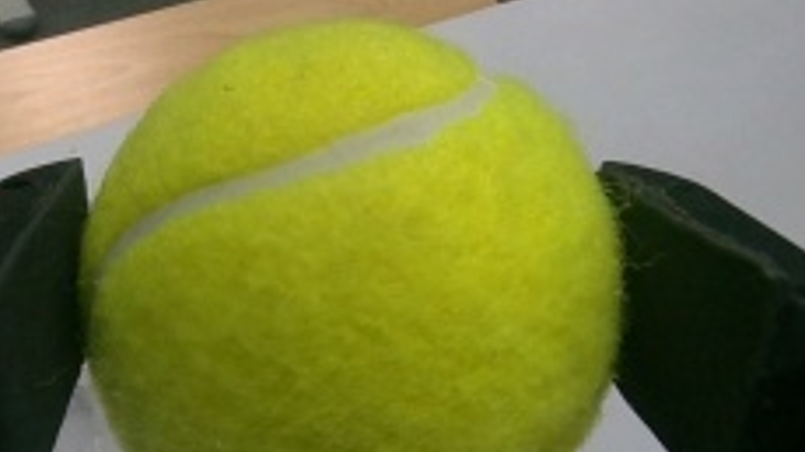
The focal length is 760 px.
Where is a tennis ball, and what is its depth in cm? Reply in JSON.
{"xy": [348, 285], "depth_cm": 7.5}
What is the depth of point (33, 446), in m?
0.087
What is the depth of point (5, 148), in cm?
36.4
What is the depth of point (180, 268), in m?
0.080
